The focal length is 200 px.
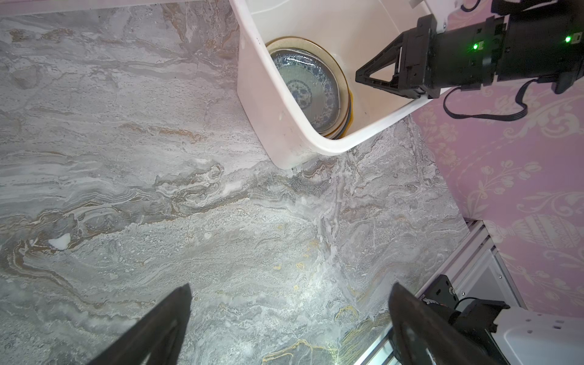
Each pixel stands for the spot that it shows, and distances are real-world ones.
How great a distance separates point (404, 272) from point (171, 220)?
1.525 feet

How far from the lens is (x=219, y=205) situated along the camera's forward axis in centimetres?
34.1

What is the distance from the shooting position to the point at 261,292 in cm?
33.6

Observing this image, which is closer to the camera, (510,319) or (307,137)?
(307,137)

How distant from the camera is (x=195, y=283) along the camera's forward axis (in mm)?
307

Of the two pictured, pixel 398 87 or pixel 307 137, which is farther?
pixel 398 87

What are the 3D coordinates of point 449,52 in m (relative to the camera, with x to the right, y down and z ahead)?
(0.171, -0.127, 0.219)

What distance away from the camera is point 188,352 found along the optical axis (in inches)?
11.34

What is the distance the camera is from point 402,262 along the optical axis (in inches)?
17.49

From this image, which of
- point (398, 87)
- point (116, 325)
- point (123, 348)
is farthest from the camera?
point (116, 325)

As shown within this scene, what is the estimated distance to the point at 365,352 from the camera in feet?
1.231

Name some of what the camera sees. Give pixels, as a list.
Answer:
- bin wall [284,126]

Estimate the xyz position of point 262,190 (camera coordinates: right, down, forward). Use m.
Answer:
(-0.050, 0.020, 0.371)

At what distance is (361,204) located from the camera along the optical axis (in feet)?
1.435

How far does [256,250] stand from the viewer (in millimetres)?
347

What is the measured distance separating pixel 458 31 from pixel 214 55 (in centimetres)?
37.4

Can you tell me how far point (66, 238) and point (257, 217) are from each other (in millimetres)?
253

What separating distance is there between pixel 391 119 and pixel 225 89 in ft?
0.955
